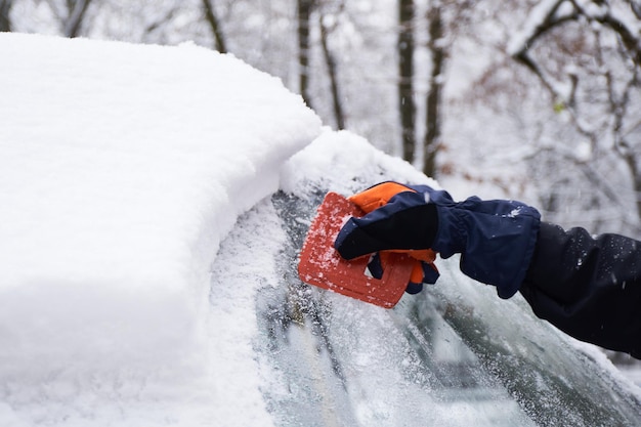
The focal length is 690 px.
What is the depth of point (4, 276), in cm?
55.8
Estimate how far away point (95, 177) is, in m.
0.657
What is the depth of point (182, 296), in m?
0.577
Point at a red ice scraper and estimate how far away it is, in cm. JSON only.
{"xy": [351, 270], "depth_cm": 76.9}
